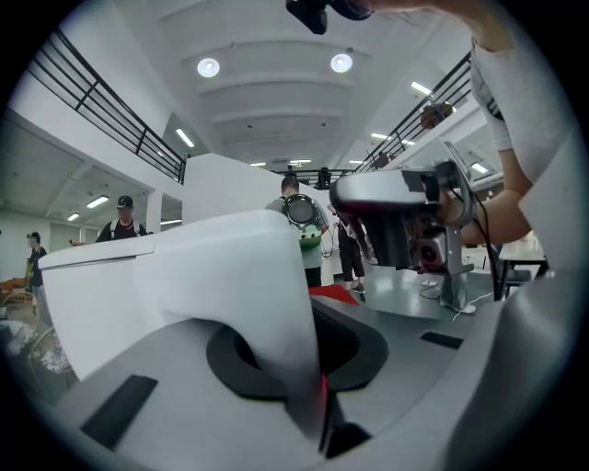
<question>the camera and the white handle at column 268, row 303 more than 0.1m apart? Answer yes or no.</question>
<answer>no</answer>
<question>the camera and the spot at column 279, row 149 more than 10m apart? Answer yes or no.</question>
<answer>no</answer>
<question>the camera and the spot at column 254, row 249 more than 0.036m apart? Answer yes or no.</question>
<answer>yes</answer>
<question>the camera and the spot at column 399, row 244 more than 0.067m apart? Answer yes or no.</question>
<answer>yes</answer>
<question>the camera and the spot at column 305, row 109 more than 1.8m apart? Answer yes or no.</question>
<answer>yes</answer>
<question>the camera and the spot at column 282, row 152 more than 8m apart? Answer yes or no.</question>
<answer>no</answer>
